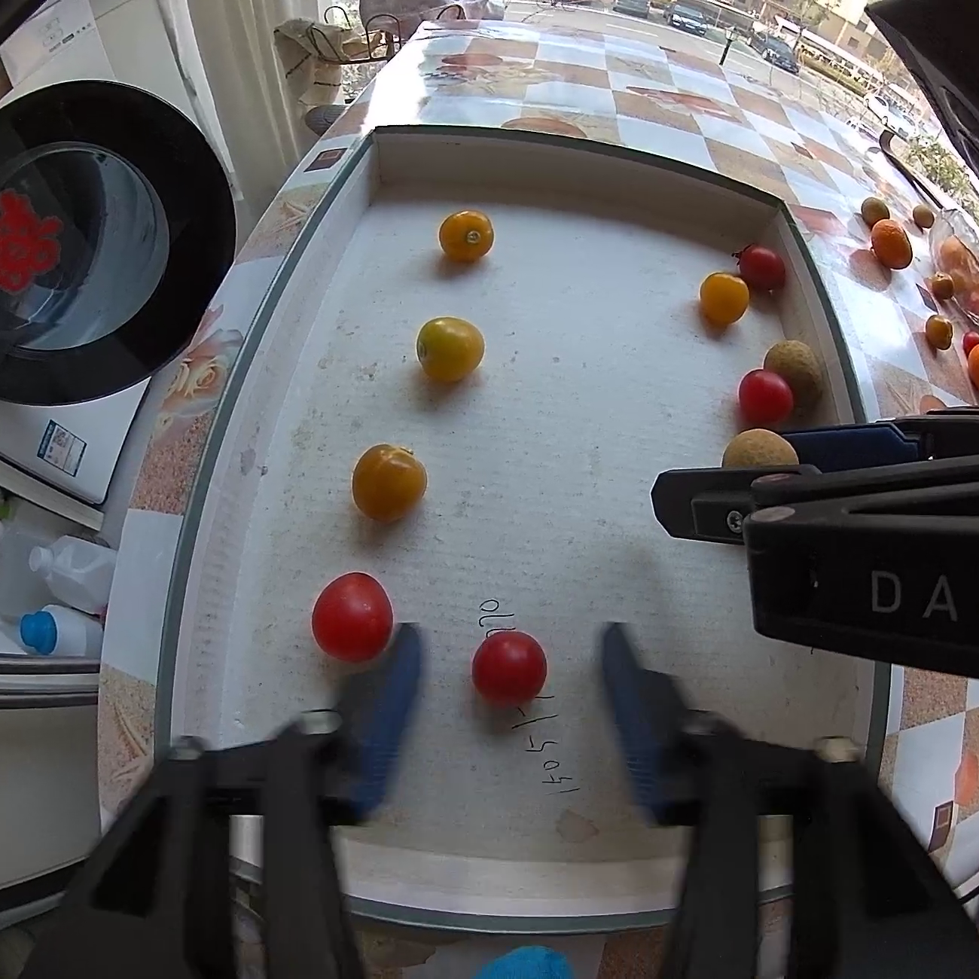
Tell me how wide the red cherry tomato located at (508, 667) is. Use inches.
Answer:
Approx. 0.8in.
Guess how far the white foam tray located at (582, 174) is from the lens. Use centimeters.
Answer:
Approx. 17.7cm.
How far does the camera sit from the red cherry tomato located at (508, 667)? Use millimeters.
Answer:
Approx. 112mm.
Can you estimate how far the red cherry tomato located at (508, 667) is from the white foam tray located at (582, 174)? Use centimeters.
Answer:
Approx. 21.4cm.
